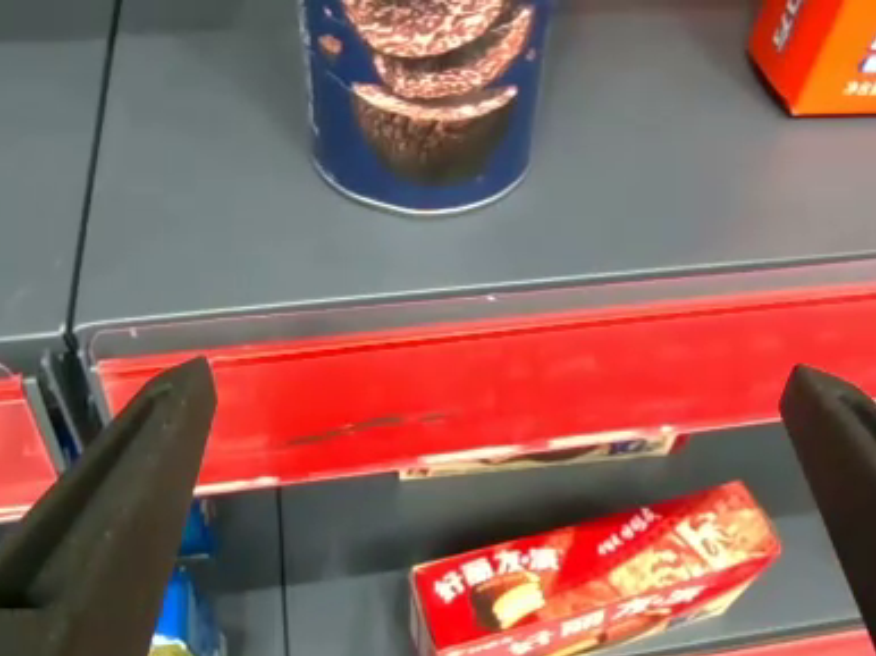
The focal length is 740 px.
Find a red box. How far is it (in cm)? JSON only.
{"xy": [588, 591], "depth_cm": 45.1}
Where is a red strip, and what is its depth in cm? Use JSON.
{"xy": [636, 366], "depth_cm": 21.4}
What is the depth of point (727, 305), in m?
0.21
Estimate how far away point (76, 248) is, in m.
0.20
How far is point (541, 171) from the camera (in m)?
0.23
